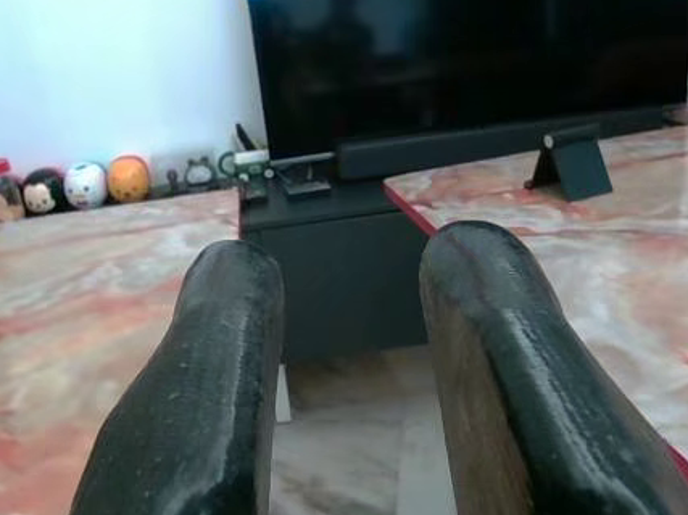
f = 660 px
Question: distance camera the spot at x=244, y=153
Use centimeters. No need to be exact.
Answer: Roughly 162 cm

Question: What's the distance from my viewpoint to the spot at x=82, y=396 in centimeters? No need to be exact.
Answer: Roughly 49 cm

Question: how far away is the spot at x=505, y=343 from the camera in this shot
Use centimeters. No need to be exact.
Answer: Roughly 7 cm

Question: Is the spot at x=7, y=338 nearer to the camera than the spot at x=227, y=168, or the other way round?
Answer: The spot at x=7, y=338

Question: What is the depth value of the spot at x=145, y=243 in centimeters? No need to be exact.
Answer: Roughly 81 cm

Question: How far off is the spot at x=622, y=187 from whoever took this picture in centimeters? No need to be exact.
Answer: Roughly 80 cm

